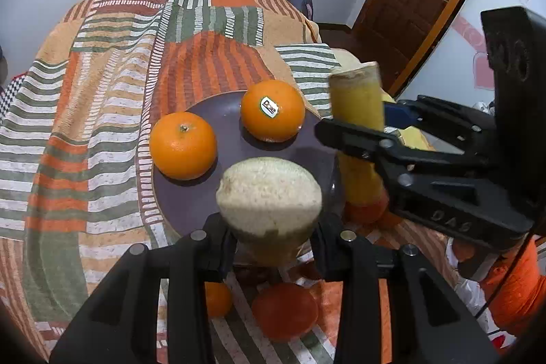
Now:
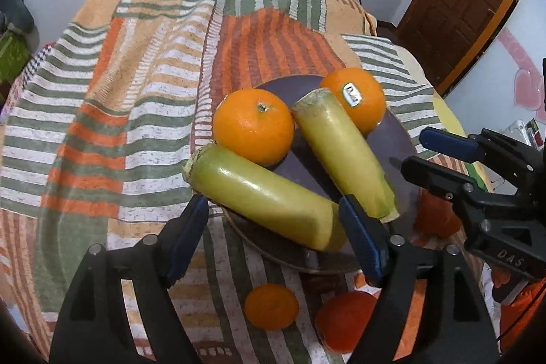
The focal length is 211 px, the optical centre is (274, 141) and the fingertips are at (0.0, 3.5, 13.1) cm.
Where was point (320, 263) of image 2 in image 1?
[248, 258]
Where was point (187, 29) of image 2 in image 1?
[131, 61]
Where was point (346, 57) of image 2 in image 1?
[276, 68]
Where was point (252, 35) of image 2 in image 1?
[188, 59]
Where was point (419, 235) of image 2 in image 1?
[358, 226]
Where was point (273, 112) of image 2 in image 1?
[193, 131]
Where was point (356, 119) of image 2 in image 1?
[277, 127]
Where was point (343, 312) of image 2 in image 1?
[274, 301]
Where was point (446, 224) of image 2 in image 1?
[384, 210]
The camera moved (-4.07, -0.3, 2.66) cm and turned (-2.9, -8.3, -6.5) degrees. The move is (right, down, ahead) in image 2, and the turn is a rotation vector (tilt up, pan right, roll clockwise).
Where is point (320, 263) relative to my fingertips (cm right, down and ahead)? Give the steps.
Match in image 1: (248, 258)
Lens distortion: too large to triangulate
Estimated depth ≈ 12.7 cm
Right of the camera ≈ 3.2 cm
Down from the camera ≈ 8.5 cm
Offset = (right, down, depth) - fingertips = (3.2, 8.5, 12.7) - (0.0, 3.5, 13.1) = (3.2, 5.0, -0.4) cm
Between the fingers? no
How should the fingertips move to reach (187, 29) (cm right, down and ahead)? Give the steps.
Match in image 1: (131, 61)
Lens distortion: too large to triangulate
Estimated depth ≈ 22.2 cm
Right of the camera ≈ -11.0 cm
Down from the camera ≈ -14.1 cm
Offset = (right, down, depth) - fingertips = (-11.0, -14.1, 22.2) - (0.0, 3.5, 13.1) = (-11.0, -17.6, 9.1) cm
Between the fingers? no
